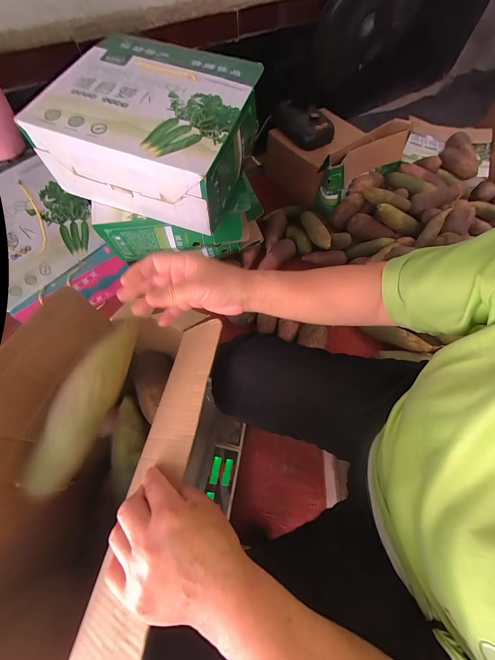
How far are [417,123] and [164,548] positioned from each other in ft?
4.956

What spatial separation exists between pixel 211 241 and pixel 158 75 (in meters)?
0.323

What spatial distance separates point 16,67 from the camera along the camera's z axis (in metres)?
0.646

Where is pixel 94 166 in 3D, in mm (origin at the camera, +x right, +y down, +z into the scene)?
(-283, -302, 452)

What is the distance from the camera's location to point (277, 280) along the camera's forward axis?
281 millimetres

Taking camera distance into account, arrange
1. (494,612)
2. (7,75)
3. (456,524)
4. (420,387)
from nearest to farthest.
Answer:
(494,612) < (456,524) < (420,387) < (7,75)

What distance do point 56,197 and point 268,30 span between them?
963 mm

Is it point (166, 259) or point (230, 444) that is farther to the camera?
point (230, 444)

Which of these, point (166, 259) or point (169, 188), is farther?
point (169, 188)

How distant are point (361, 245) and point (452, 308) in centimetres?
72.8

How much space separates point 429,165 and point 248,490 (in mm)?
1333

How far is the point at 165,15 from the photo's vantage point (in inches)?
31.41

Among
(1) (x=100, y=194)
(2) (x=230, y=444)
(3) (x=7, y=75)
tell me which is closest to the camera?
(1) (x=100, y=194)

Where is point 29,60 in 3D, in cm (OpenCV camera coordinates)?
(-56.1, -69.3, 63.1)

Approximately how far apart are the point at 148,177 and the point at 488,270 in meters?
0.497

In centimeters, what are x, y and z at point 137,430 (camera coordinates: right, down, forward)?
(-18.8, 17.2, 41.7)

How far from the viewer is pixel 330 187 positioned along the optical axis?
86.1cm

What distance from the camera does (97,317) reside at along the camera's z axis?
0.374 meters

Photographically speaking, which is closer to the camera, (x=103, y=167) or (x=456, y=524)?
(x=456, y=524)

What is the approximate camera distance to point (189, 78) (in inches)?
19.05

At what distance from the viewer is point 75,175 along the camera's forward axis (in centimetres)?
48.8

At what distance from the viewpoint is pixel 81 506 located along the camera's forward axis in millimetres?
423

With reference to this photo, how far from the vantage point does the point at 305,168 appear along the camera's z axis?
1.001m
